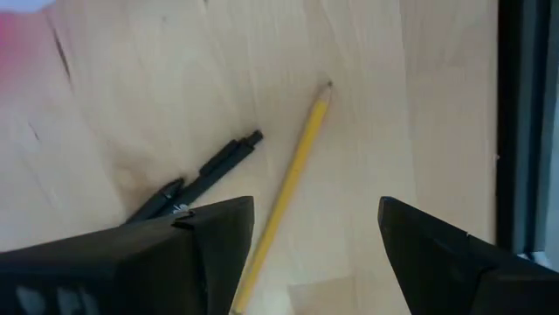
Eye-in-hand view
1. Dragging the mouse pointer from the long yellow pencil at pixel (293, 171) to the black pen at pixel (205, 175) in this image, which way would it move, right or left?
Options: left | right
left
2. If this image had been mistakenly mirrored left-to-right, on which side of the long yellow pencil at pixel (293, 171) would the black pen at pixel (205, 175) appear, right or left?
Options: right | left
right
